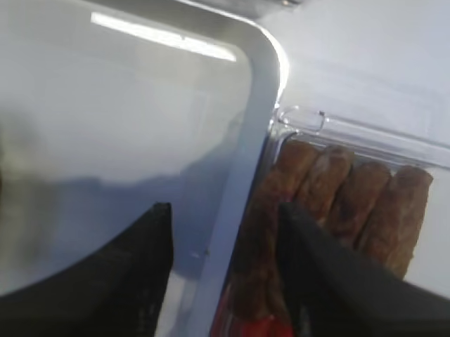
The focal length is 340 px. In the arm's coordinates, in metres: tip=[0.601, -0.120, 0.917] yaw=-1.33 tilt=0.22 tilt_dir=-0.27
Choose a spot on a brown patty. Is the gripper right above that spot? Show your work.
Brown patty: at (256, 232)
Spot straight below the gripper: (209, 172)
Error right in the image ≈ 0.015 m
Error up in the image ≈ -0.010 m
Image right, in the arm's axes = (cos(yaw), sin(yaw)) = (cos(-1.33), sin(-1.33)) = (0.238, -0.971)
Image up, in the arm's axes = (-sin(yaw), cos(yaw)) = (0.971, 0.238)
Move = error right × image right + error up × image up = 0.015 × (0.238, -0.971) + (-0.010) × (0.971, 0.238) = (-0.006, -0.017) m
Target = tip + move = (0.601, -0.120) + (-0.006, -0.017) = (0.595, -0.137) m
Length of the move = √((-0.006)² + (-0.017)²) = 0.018 m
Lined up (within 0.02 m)? 0.018 < 0.02, so yes
